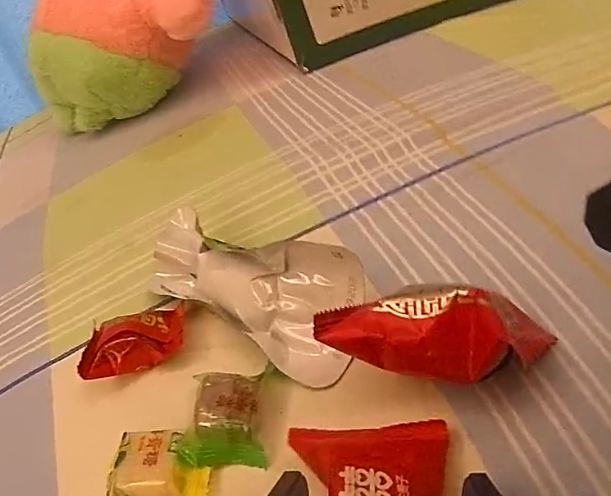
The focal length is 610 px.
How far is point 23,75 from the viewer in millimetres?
774

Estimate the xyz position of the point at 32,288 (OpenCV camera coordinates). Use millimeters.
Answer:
(-156, 19, 326)

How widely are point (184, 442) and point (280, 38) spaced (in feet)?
1.062

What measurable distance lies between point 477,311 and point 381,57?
0.283m

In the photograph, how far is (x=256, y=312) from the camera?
0.753 feet

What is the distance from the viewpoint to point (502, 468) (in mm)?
165

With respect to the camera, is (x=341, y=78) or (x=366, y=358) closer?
(x=366, y=358)

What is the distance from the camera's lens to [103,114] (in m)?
0.459

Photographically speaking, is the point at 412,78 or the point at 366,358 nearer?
the point at 366,358

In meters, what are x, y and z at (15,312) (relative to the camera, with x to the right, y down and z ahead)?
(-0.162, 0.031, 0.314)

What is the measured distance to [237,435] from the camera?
0.193 metres

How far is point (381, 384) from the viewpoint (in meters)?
0.203

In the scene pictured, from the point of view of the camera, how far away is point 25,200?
1.411ft

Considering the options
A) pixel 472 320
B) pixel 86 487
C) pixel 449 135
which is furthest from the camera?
pixel 449 135

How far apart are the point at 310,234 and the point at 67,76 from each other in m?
0.275

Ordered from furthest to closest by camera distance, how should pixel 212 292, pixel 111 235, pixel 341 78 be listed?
pixel 341 78, pixel 111 235, pixel 212 292

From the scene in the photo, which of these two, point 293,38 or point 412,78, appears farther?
point 293,38

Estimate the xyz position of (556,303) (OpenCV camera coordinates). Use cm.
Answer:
(8.9, 1.8, 20.5)

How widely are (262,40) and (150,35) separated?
11.4 centimetres

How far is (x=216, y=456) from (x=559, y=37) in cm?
33.5

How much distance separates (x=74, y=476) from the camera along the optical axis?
0.705 feet

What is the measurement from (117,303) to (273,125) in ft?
0.495

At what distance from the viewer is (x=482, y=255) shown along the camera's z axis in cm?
23.6
